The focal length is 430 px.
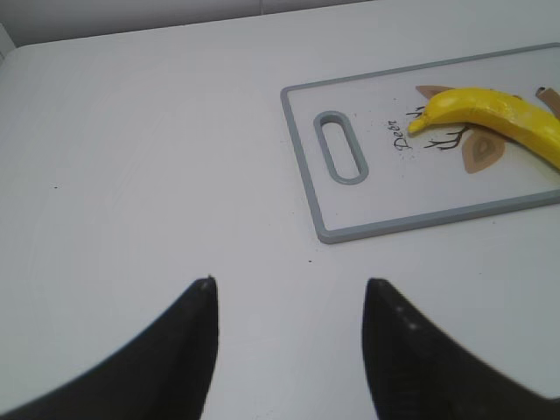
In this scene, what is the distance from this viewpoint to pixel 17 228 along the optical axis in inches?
16.92

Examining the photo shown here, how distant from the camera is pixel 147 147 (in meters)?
0.488

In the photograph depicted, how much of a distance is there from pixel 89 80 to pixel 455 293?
514 mm

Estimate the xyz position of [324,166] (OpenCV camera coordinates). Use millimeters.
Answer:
(43, -32, 442)

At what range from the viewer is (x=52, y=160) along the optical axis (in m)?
0.487

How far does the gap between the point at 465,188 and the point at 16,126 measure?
0.518 m

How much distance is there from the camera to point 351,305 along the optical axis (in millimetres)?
354

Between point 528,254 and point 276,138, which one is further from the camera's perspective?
point 276,138

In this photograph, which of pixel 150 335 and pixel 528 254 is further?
pixel 528 254

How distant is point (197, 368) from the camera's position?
0.320 ft

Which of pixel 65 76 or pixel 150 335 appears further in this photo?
pixel 65 76

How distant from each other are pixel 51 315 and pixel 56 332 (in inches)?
0.69

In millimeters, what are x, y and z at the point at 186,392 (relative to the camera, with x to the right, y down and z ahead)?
(-20, 41, 90)

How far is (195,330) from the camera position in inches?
3.72

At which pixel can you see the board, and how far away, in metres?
(394,229), 0.393 metres

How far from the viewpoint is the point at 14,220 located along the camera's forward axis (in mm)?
437

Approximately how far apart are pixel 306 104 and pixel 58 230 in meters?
0.297

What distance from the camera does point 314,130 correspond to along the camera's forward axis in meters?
0.475
